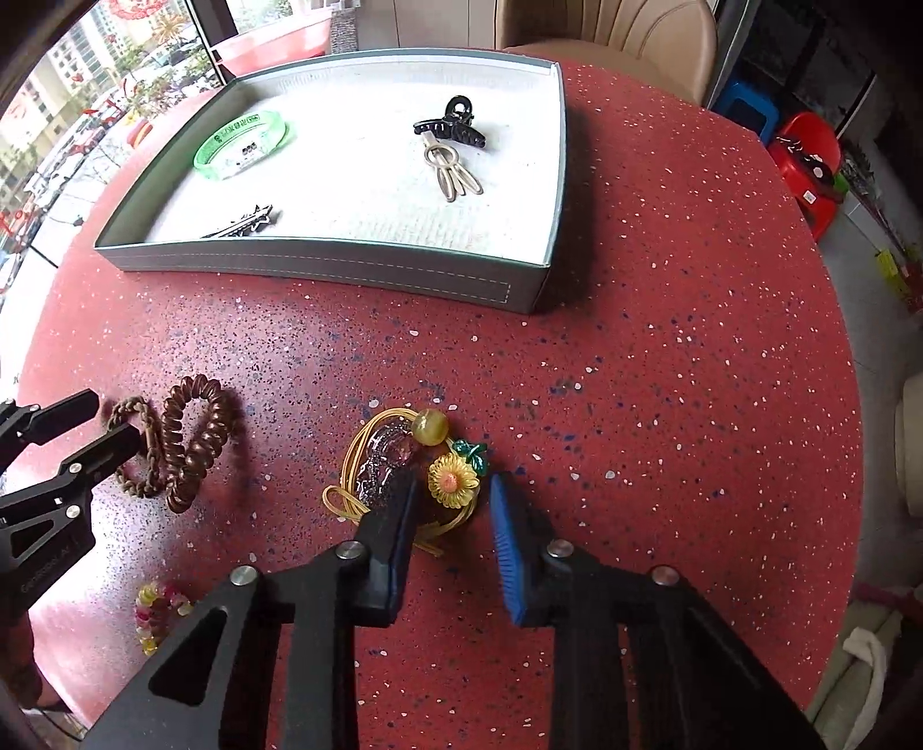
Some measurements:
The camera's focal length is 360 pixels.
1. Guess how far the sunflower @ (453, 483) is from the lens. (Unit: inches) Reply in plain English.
The distance from the camera to the sunflower @ (453, 483) is 4.8 inches.
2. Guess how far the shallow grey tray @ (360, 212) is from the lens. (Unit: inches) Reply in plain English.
The distance from the camera to the shallow grey tray @ (360, 212) is 6.3 inches.
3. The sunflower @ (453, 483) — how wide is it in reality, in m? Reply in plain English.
The sunflower @ (453, 483) measures 0.019 metres across.
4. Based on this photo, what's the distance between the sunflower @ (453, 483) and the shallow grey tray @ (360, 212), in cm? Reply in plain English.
As the crow flies, the sunflower @ (453, 483) to the shallow grey tray @ (360, 212) is 13.9 centimetres.
